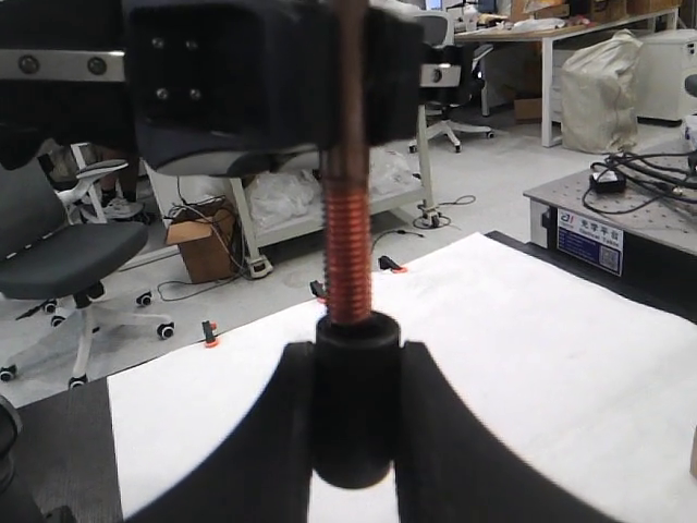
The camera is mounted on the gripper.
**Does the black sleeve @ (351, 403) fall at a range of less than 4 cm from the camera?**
No

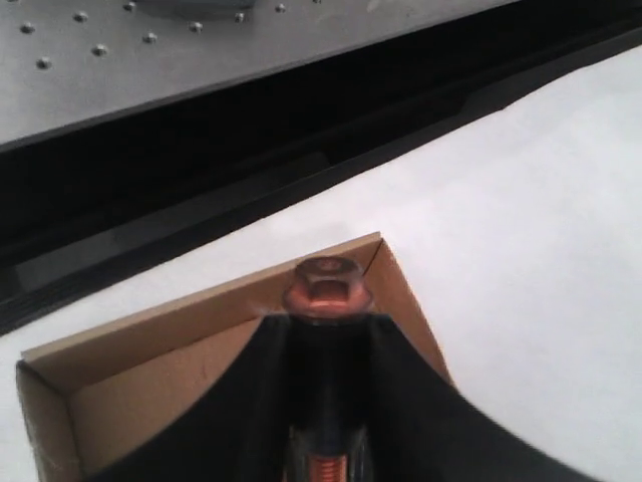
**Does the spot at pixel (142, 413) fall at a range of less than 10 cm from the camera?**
No

